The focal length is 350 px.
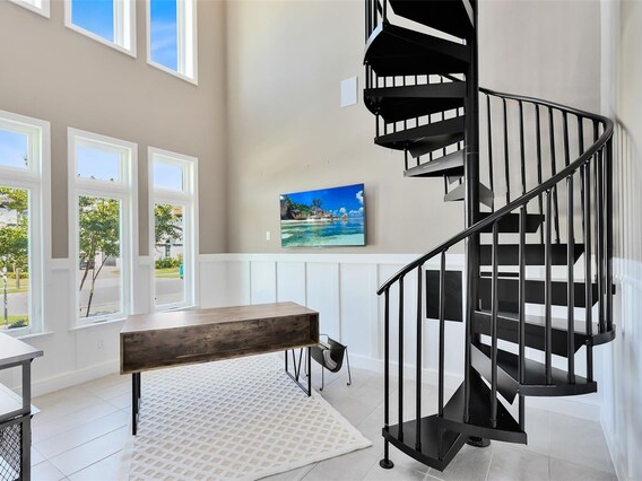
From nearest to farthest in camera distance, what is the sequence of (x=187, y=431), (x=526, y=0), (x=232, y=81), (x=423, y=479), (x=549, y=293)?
(x=549, y=293)
(x=423, y=479)
(x=187, y=431)
(x=526, y=0)
(x=232, y=81)

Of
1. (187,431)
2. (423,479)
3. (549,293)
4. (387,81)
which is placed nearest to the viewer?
(549,293)

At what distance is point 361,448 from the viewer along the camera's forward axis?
2234 mm

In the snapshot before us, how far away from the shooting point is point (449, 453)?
192cm

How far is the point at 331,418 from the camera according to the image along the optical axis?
102 inches

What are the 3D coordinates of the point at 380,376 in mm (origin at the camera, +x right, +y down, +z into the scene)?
(601, 1378, 3523)

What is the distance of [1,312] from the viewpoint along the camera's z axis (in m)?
3.15

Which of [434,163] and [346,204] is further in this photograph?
[346,204]

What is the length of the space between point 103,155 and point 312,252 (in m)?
2.59

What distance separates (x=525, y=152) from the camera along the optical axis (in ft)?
9.33

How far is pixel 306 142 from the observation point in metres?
4.28

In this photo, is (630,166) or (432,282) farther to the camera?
(432,282)

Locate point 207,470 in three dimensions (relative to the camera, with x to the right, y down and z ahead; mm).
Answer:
(-659, 1335, 2022)

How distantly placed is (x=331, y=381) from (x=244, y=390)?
827 mm

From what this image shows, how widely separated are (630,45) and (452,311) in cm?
221

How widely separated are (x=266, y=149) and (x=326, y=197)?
1281mm

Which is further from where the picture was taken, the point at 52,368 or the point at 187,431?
the point at 52,368

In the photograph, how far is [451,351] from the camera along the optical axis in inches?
128

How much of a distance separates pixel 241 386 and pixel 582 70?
12.6ft

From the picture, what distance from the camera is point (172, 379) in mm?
3405

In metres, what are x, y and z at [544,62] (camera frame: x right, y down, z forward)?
(1.80, -1.44, 2.81)

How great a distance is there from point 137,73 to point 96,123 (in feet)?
2.82

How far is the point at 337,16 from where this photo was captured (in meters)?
3.97
